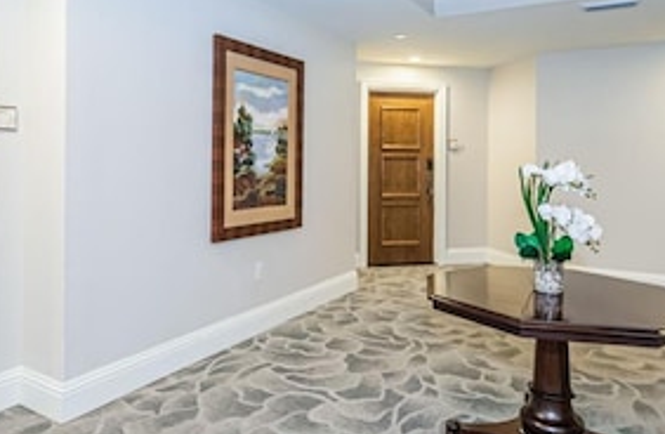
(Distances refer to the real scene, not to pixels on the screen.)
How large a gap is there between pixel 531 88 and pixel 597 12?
1.93m

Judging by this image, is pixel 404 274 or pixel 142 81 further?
pixel 404 274

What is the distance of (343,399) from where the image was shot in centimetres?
312

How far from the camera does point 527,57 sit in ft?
21.0

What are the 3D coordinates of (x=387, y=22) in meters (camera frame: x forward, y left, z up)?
(4.65, -0.42, 1.56)

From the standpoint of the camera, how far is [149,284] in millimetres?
3291

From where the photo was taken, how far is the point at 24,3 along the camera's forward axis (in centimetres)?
287

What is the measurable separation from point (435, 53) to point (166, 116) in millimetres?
3545

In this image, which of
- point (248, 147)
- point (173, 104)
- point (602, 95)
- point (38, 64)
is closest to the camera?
point (38, 64)

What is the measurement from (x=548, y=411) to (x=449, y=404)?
70 centimetres

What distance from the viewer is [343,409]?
3.00 m

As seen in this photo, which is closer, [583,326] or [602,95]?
[583,326]

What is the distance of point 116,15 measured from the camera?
2999 mm

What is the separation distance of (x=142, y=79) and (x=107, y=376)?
161 centimetres

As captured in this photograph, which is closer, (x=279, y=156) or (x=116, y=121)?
(x=116, y=121)

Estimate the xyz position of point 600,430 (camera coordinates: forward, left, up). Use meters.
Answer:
(2.81, -1.24, -0.99)

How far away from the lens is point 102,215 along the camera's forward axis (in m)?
2.99

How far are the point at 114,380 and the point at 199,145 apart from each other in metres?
1.46

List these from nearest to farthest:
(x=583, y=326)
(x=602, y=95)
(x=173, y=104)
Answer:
1. (x=583, y=326)
2. (x=173, y=104)
3. (x=602, y=95)

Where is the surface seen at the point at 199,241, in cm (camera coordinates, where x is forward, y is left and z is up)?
(365, 86, -15)

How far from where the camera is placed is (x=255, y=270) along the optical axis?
4.21 metres

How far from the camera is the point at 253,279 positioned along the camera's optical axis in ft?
13.7

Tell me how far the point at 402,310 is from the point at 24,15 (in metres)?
3.52
